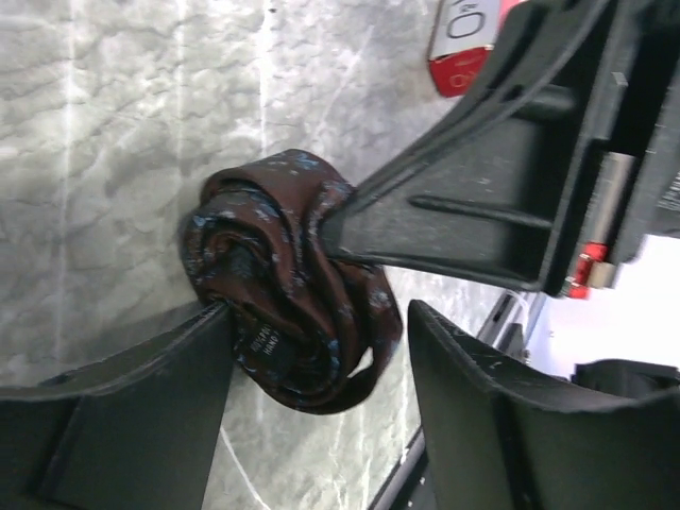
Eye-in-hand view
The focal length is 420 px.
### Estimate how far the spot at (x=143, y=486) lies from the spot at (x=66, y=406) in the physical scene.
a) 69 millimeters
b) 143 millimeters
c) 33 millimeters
c

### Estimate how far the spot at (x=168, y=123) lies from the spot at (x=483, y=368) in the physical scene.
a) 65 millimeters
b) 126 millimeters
b

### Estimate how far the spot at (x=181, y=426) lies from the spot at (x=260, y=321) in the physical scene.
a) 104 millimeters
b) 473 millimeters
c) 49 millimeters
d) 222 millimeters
c

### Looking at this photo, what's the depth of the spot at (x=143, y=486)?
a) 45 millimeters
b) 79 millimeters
b

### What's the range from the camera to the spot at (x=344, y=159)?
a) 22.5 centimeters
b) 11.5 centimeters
a

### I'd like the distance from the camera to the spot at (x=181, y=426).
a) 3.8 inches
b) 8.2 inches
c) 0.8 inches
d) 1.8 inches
a

